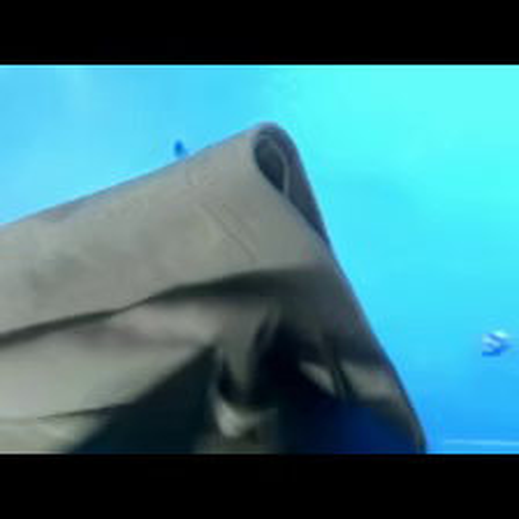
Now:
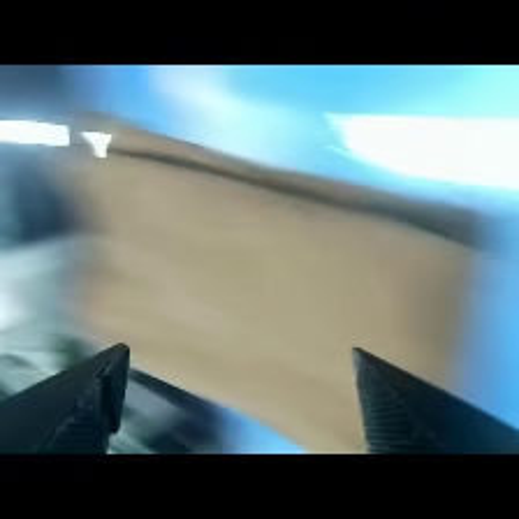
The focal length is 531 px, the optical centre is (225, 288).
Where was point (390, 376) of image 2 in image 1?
on the gripper
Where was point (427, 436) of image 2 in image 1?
on the gripper
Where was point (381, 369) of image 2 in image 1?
on the gripper
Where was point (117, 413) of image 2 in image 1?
on the gripper
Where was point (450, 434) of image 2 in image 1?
on the gripper
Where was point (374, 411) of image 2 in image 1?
on the gripper
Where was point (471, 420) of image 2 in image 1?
on the gripper
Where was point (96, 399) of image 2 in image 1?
on the gripper
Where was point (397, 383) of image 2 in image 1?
on the gripper
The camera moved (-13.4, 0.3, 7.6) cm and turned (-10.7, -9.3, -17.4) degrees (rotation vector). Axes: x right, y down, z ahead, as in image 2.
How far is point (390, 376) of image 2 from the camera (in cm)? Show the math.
In image 1: it moves with the camera, so can't triangulate
Depth by eye ≈ 13.9 cm
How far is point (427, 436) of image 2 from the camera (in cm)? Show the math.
In image 1: it moves with the camera, so can't triangulate
Depth by eye ≈ 11.5 cm
